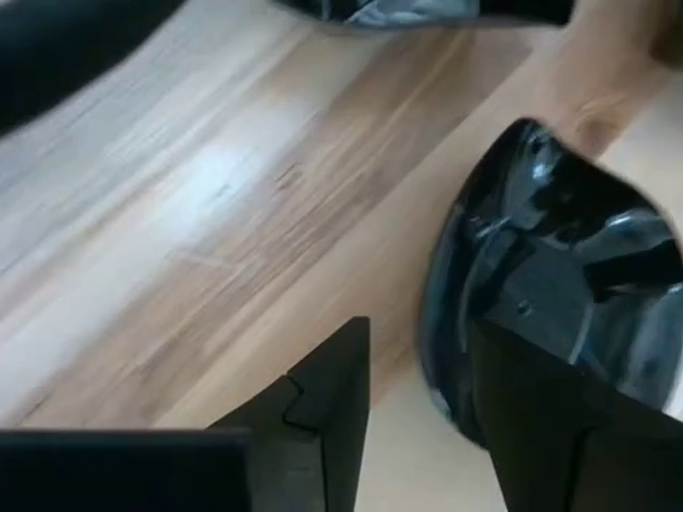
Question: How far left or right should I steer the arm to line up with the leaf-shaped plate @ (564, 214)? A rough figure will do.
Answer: right: 4 cm

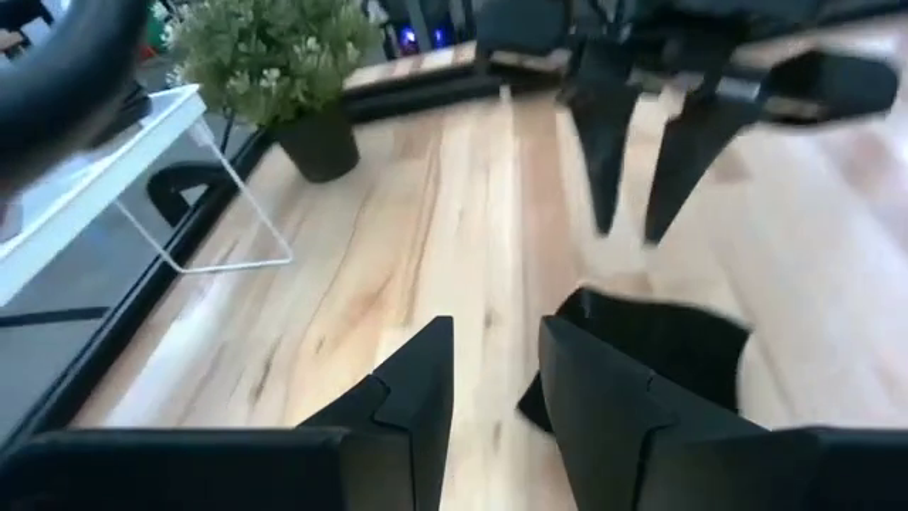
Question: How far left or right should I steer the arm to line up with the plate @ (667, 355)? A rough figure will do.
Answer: right: 10 cm

